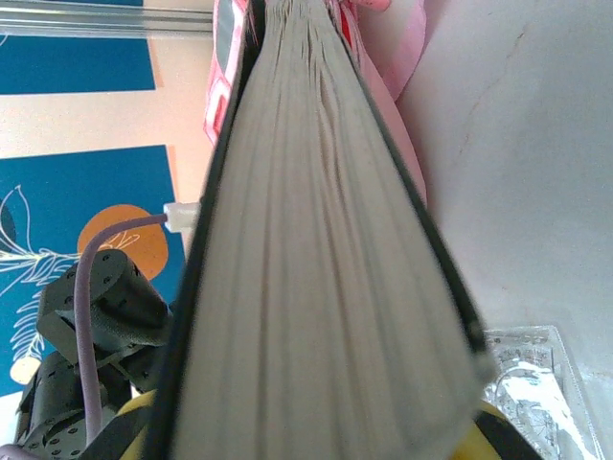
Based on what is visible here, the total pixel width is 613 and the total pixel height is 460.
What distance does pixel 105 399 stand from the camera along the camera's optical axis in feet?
0.898

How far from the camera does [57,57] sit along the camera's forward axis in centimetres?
67.4

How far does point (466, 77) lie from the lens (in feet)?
0.767

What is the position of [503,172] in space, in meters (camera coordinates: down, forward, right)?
(-0.033, 0.222, 0.119)

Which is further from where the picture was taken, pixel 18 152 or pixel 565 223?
pixel 18 152

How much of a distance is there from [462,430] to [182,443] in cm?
4.3

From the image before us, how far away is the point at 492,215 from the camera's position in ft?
0.766

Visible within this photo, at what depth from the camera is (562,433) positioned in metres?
0.213

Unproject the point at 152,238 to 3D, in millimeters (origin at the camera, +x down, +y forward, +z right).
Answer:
(19, 750, -302)

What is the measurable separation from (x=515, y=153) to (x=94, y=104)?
733 mm

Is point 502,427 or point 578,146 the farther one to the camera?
point 578,146

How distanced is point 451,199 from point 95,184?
67.2cm

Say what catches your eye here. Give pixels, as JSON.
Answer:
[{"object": "clear bag", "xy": [536, 383]}]

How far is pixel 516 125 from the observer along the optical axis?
209 mm

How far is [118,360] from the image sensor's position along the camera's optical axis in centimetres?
28.0

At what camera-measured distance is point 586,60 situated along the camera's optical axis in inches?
6.80

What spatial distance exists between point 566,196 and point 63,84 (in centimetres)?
79.3

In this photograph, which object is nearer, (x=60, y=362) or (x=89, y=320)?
(x=89, y=320)
